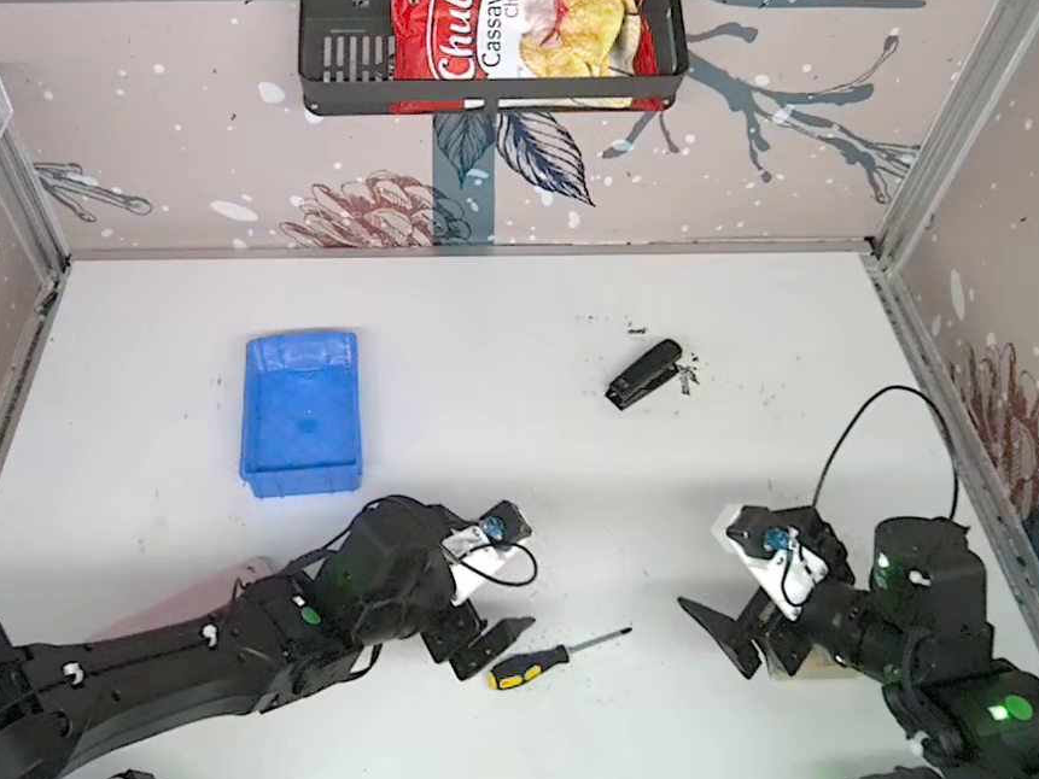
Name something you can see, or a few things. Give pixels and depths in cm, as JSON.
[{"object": "yellow black handled screwdriver", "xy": [524, 668], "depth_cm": 84.4}, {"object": "black stapler", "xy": [657, 367], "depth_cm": 106.0}, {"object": "red cassava chips bag", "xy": [485, 21], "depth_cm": 89.3}]
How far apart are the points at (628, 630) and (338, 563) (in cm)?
38.3
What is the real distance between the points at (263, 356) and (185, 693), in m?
0.596
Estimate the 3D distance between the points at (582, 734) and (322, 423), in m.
0.439
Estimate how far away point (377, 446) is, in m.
1.028
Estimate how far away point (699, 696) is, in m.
0.851
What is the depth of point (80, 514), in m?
0.977
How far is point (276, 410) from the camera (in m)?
1.067
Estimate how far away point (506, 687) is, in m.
0.840
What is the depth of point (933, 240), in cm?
118.1
